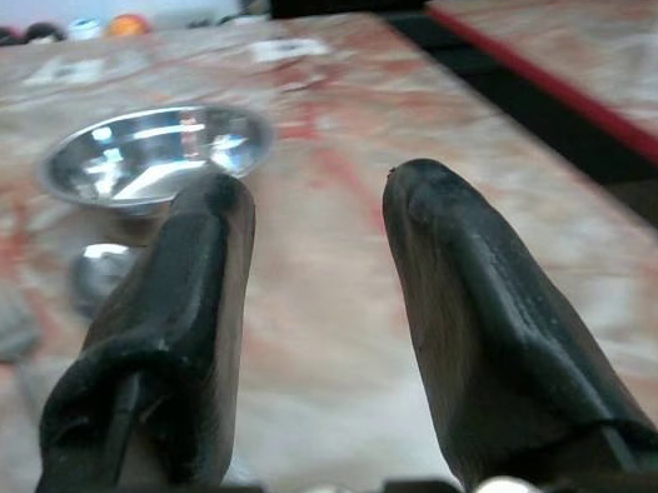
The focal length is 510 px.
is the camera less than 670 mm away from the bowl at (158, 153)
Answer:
yes
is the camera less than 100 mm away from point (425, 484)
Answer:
yes
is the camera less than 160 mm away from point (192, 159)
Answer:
no
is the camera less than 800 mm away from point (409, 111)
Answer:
yes
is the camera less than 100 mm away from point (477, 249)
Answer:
yes
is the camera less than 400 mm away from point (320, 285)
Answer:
yes
